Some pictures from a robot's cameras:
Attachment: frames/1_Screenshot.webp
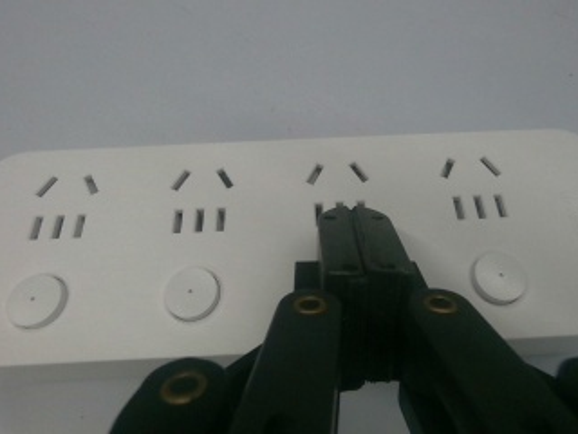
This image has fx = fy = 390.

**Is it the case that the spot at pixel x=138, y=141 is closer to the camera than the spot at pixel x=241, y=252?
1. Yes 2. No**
2

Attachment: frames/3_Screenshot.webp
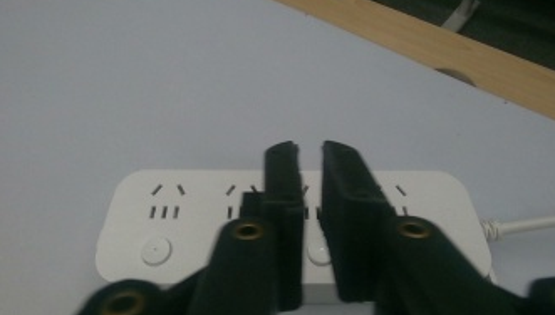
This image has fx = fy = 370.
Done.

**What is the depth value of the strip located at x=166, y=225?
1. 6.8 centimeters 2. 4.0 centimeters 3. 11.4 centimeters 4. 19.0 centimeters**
4

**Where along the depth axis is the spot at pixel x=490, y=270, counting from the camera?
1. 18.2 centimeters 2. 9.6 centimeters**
1

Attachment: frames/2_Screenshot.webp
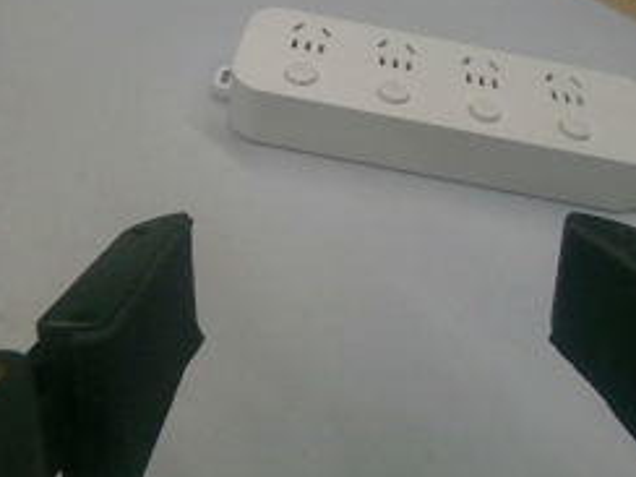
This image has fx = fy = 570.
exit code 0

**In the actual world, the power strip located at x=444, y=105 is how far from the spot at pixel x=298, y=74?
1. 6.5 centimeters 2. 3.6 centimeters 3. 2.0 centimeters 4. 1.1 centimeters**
1

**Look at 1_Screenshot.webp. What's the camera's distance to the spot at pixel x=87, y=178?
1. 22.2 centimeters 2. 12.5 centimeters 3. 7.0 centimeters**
2

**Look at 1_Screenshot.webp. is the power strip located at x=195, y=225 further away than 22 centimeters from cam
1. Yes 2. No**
2

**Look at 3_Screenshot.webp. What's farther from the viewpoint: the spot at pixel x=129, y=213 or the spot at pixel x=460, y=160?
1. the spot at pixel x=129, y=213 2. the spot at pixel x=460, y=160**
2

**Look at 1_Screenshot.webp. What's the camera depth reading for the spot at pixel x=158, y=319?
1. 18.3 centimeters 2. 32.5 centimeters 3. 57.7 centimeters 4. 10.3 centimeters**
4

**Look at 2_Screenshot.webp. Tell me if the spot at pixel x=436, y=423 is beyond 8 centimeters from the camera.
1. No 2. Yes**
2

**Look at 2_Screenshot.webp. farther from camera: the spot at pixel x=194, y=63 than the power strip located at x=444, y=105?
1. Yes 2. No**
1

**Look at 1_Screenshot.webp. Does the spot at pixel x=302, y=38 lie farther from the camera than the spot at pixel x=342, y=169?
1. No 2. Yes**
2

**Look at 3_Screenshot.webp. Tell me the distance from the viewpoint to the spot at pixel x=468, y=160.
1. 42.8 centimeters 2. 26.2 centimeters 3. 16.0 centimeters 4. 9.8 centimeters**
2

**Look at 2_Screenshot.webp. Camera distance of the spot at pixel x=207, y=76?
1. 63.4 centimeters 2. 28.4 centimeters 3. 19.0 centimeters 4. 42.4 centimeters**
2

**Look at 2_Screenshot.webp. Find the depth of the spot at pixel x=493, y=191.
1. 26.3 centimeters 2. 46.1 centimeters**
1

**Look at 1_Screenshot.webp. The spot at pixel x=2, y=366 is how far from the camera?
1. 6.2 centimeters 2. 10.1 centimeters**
2

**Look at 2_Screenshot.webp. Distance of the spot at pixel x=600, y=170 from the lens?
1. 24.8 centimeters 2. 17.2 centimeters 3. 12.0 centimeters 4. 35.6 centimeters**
1

